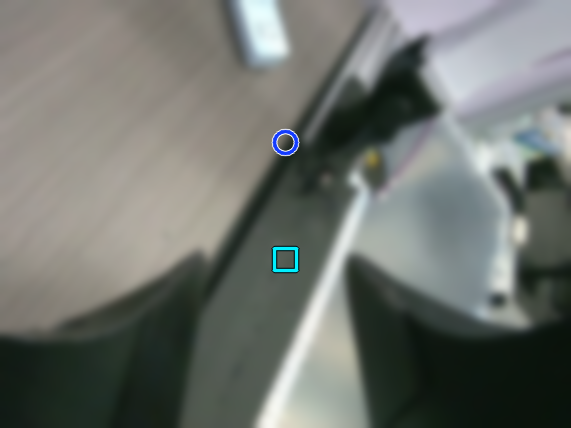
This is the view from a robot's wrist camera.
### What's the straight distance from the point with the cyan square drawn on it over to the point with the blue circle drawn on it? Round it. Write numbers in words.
Six inches.

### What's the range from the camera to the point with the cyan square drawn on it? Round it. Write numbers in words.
Fifteen inches.

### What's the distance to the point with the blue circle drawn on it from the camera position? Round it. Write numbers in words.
Seventeen inches.

